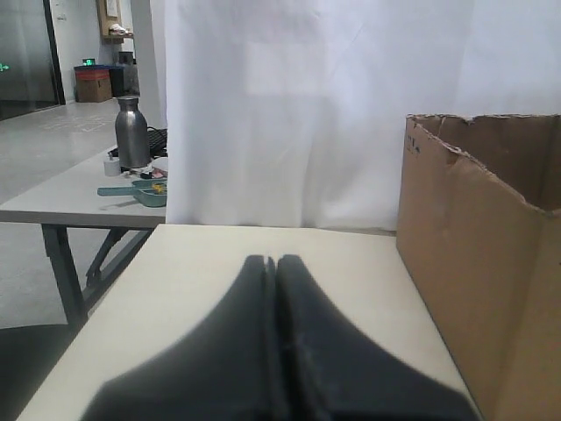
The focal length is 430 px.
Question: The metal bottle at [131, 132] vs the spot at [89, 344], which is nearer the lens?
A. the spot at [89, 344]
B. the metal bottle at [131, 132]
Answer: A

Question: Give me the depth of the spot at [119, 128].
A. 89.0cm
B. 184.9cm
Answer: A

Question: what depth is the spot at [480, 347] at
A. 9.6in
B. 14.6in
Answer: B

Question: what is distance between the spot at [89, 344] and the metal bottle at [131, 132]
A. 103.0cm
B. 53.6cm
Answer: B

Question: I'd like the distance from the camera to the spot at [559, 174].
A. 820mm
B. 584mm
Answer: B

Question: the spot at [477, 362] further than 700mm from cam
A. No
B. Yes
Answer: A

